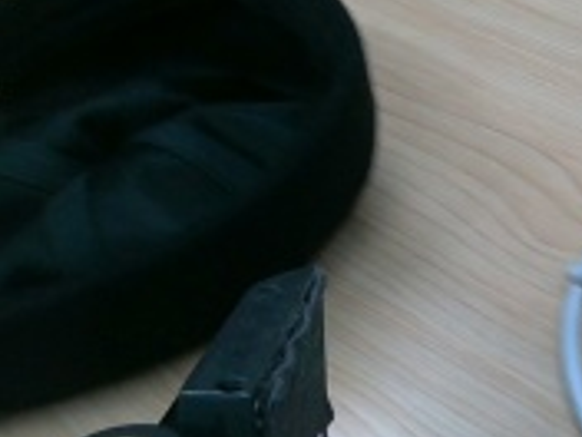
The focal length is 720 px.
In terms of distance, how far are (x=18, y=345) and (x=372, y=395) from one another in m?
0.093

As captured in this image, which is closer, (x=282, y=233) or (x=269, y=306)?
(x=269, y=306)

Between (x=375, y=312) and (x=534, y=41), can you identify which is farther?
(x=534, y=41)

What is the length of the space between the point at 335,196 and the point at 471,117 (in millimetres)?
86

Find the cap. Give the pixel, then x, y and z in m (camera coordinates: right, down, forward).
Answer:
[110,160], at (-0.058, -0.019, 0.257)

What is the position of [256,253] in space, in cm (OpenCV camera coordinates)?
(-0.9, 1.0, 20.4)

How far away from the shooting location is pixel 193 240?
0.193 metres

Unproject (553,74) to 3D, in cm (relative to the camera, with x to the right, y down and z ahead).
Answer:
(10.5, -5.8, 28.0)

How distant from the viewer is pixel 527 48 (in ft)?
0.971

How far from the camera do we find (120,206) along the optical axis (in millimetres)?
235

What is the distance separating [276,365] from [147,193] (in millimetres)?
165

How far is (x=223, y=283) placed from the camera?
20.5 centimetres

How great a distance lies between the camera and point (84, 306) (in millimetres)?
195

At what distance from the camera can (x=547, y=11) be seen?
31.2 cm

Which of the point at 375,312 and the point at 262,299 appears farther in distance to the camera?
the point at 375,312

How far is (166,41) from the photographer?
30.9 centimetres

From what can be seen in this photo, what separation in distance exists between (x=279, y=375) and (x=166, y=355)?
14.8 cm

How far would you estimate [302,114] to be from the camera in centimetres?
25.8
